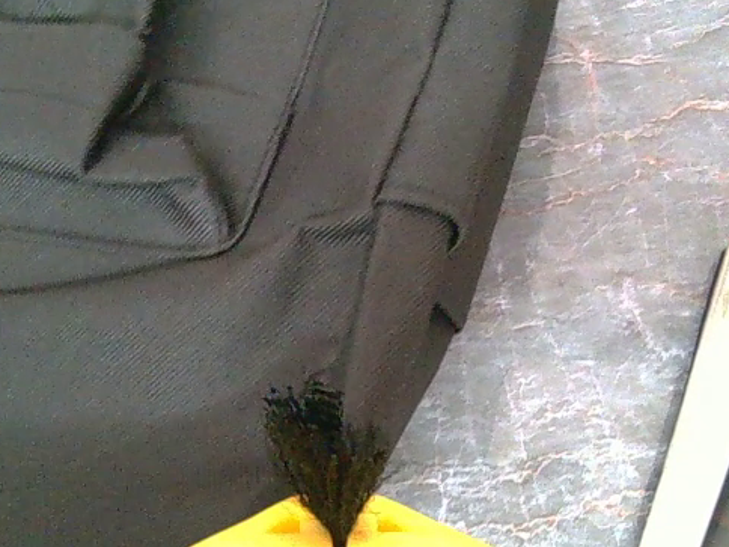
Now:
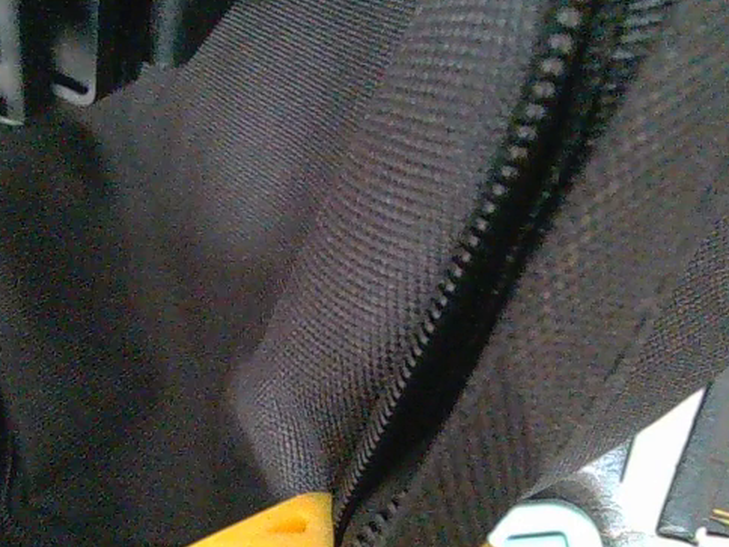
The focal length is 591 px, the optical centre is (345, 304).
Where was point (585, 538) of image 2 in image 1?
out of view
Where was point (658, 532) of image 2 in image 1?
out of view
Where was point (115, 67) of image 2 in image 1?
moved
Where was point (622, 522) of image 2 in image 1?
out of view
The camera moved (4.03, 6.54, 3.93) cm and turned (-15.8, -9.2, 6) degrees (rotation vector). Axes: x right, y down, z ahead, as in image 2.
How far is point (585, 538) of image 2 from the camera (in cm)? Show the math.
Match in image 1: out of view, so can't triangulate
Estimated depth ~ 16.2 cm
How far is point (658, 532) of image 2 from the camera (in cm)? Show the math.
Match in image 1: out of view, so can't triangulate
Estimated depth ~ 16.1 cm
